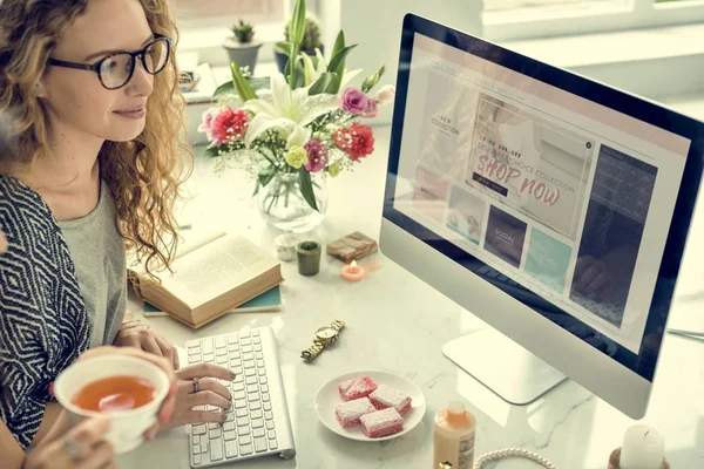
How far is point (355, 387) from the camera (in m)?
1.35
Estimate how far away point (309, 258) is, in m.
1.67
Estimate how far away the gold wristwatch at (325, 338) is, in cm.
147.9
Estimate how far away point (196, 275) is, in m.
1.59
